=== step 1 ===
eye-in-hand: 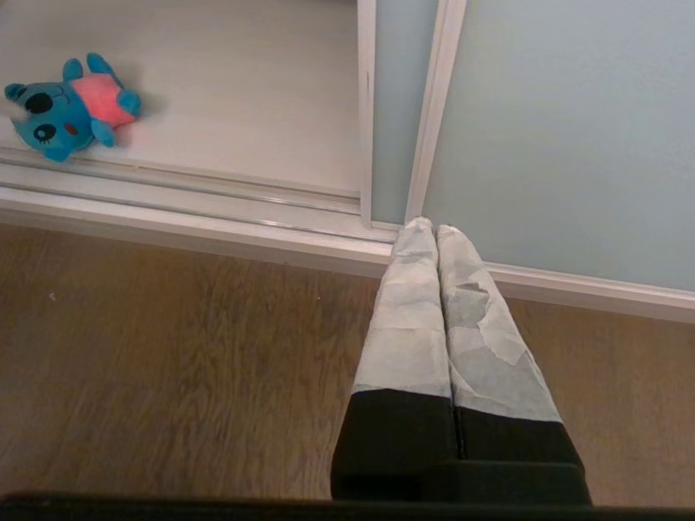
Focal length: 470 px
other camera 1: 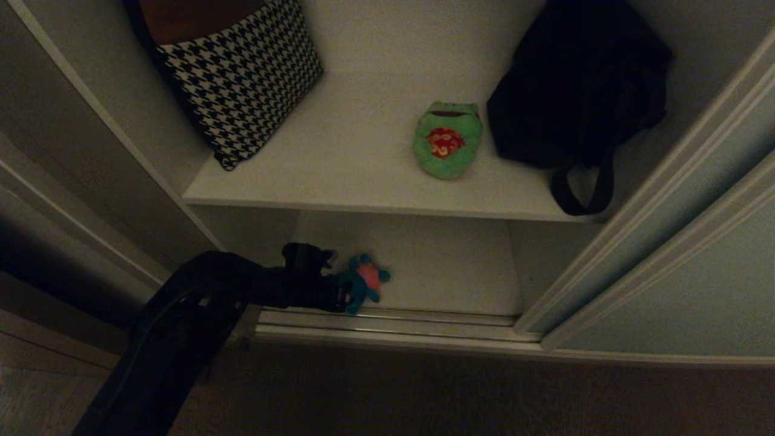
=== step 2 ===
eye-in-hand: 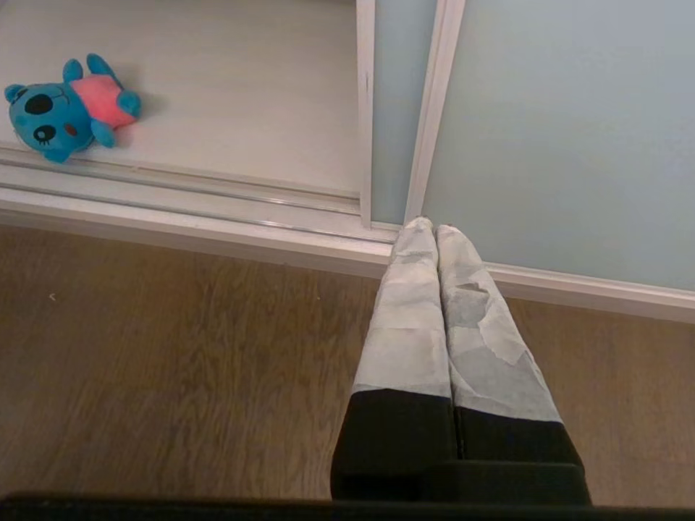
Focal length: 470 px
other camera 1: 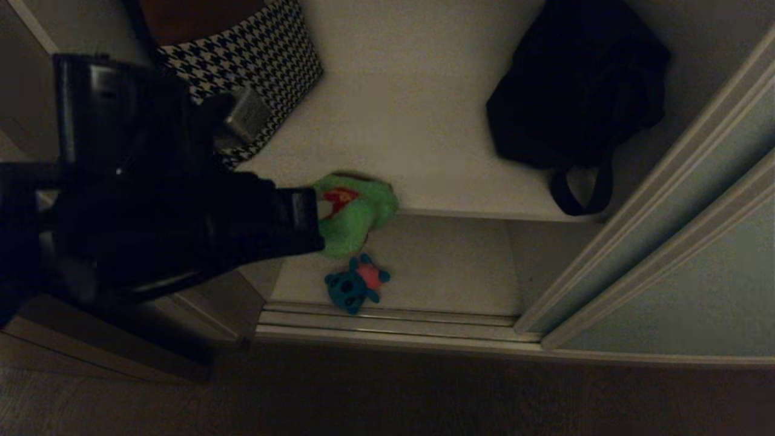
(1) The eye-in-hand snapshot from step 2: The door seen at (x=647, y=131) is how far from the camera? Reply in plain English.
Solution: Roughly 37.6 centimeters.
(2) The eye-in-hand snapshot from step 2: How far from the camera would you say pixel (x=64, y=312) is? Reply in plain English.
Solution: Somewhere near 72.6 centimeters.
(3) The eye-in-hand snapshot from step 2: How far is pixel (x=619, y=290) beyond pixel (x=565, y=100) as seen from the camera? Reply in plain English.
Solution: Close to 26.3 centimeters.
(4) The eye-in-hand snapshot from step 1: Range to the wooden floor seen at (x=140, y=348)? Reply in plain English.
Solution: I'd estimate 70.0 centimeters.
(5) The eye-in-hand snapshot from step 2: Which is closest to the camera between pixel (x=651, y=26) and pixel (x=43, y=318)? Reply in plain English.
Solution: It looks like pixel (x=651, y=26) is nearer.
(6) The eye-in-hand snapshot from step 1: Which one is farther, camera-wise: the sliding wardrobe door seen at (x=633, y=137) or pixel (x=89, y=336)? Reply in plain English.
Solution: It would be pixel (x=89, y=336).
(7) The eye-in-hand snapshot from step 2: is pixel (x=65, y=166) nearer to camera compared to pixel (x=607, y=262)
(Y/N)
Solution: N.
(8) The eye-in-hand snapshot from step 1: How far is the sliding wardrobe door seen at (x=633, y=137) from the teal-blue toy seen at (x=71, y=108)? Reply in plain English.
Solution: Somewhere around 71.6 centimeters.
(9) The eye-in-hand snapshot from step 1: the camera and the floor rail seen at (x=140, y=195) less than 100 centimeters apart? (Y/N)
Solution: Y.
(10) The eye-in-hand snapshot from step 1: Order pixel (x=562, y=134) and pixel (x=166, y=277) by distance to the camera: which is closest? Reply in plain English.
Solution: Going with pixel (x=562, y=134).
